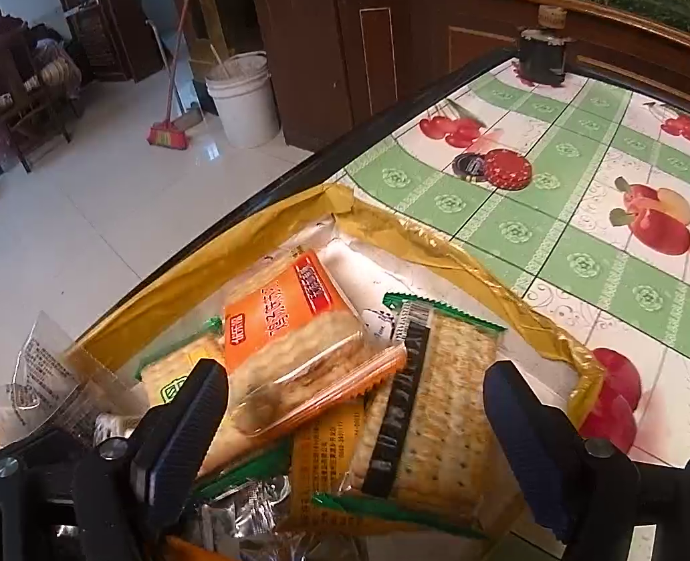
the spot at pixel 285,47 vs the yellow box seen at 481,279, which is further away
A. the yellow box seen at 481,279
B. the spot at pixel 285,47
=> B
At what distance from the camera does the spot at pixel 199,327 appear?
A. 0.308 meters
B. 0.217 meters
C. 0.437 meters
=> B
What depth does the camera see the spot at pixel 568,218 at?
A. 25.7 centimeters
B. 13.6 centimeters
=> A
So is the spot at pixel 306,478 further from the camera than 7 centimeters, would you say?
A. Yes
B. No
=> A
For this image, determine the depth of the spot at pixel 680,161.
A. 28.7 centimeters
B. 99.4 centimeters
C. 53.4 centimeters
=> A
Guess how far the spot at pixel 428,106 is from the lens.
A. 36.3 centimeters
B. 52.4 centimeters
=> A
